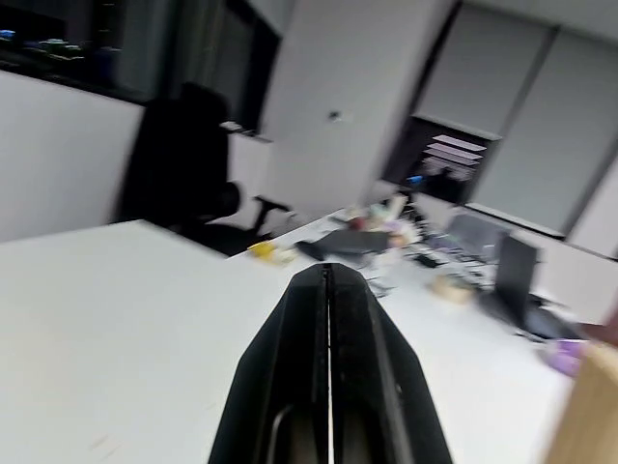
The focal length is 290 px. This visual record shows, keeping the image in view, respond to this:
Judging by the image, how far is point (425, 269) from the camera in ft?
3.570

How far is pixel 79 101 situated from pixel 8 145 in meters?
0.269

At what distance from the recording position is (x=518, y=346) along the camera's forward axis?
0.709 meters

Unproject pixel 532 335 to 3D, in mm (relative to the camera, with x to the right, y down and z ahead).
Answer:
(581, 229, 803)

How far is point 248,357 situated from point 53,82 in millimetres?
1339

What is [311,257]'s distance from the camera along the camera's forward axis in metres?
0.793

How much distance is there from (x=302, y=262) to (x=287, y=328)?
2.257 ft

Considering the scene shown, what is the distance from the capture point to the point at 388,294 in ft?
2.463

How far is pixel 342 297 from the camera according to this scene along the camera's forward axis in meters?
0.073

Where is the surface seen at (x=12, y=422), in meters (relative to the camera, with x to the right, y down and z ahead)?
(-0.250, 0.139, 0.231)

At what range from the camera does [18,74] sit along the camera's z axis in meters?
0.843

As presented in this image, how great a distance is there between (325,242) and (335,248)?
61 millimetres

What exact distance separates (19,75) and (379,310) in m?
1.301

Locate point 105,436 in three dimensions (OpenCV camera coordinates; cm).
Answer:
(-18.2, 15.7, 24.9)

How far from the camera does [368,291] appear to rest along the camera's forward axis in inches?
3.03

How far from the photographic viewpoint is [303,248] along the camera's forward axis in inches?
31.74

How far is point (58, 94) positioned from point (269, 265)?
3.153ft

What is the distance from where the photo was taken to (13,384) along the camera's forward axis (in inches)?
10.22
